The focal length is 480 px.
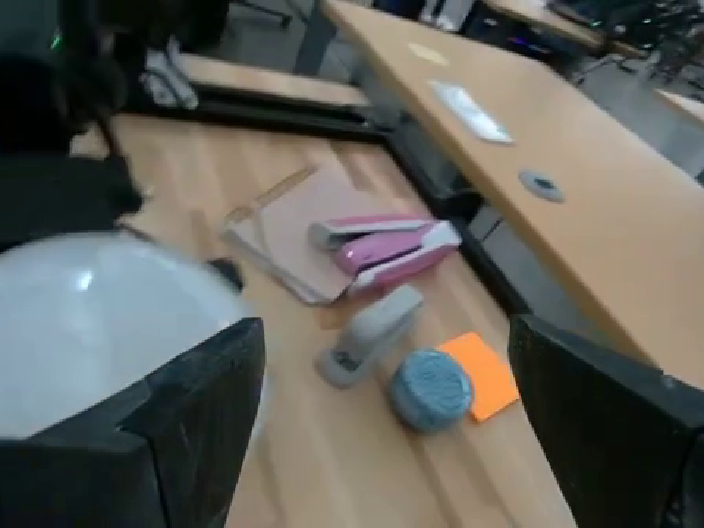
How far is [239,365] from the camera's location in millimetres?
90

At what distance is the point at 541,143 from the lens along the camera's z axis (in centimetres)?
82.3

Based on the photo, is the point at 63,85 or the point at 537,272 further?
the point at 537,272

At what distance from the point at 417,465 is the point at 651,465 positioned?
1.023 feet

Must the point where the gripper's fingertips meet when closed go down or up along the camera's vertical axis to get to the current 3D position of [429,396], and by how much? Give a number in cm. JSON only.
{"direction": "down", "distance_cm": 7.9}

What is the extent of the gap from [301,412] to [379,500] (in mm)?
80

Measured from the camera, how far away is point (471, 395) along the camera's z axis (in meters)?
0.371

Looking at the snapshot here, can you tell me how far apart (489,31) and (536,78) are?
166.8cm

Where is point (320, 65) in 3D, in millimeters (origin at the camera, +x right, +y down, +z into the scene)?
(-142, -884, 2125)

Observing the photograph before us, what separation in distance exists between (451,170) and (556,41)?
92.42 inches

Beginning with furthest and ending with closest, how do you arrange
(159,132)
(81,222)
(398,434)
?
(159,132) > (398,434) > (81,222)

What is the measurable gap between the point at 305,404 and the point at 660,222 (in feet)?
2.256

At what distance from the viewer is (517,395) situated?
0.435m

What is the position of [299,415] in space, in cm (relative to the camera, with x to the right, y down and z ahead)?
(-3.8, 11.0, 34.7)

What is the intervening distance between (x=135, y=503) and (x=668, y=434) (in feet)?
0.221

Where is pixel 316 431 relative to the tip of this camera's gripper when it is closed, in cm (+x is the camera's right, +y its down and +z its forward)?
(-3.5, 10.2, 23.3)

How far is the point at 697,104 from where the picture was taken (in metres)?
2.048

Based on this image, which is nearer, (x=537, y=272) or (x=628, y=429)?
(x=628, y=429)

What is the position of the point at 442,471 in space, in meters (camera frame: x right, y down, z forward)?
(0.067, 0.155, 0.357)

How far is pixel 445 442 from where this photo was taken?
1.237 feet

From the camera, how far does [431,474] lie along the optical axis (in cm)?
35.2

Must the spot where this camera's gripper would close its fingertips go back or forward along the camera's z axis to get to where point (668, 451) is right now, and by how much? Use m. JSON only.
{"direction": "back", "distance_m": 0.047}

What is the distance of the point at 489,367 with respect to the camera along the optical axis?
44.7 centimetres

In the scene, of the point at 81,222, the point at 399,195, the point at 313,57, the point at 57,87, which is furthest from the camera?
the point at 313,57

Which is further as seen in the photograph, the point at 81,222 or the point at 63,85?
the point at 63,85

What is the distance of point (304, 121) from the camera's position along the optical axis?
644mm

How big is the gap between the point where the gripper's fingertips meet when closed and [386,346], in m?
0.303
